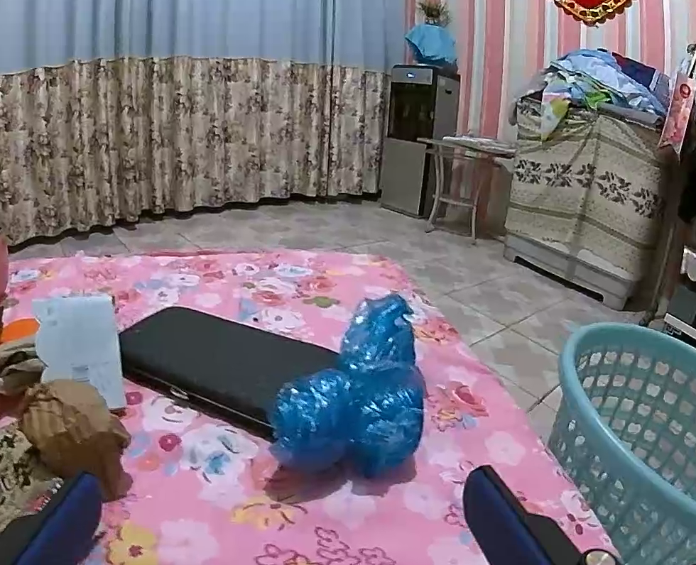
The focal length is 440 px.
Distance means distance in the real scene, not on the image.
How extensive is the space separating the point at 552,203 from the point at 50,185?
2.502 metres

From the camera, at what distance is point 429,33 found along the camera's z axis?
2.566 metres

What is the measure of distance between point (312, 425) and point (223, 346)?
0.389 ft

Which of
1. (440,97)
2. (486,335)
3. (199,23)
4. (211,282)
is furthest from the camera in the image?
(440,97)

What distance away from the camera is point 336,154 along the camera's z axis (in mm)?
2904

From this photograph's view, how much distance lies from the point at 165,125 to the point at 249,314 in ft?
7.268

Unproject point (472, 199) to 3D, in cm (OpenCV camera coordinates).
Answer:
(78.0, -52.3, 262.6)

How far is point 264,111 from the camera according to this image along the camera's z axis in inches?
98.95

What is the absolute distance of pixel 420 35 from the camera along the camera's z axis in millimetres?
2577

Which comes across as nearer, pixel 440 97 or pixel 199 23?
pixel 199 23

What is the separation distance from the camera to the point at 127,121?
1.958 m

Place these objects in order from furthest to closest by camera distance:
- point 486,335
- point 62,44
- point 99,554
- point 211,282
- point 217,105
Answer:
point 217,105, point 62,44, point 486,335, point 211,282, point 99,554

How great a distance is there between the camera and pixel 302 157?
2788mm

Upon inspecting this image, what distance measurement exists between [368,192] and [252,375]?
2.999m

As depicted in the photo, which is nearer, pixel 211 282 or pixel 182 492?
pixel 182 492

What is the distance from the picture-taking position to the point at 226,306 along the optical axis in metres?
0.355

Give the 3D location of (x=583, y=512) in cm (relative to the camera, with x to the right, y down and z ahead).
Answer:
(13.2, 11.5, 18.6)

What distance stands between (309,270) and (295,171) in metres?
2.475

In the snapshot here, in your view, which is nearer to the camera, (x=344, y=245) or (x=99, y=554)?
(x=99, y=554)

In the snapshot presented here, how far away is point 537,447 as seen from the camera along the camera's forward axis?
234mm

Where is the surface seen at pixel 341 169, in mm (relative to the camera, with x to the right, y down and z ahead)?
(-31, -782, 2961)

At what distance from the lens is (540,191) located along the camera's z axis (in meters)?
2.003

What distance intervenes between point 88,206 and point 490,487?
2.409 m
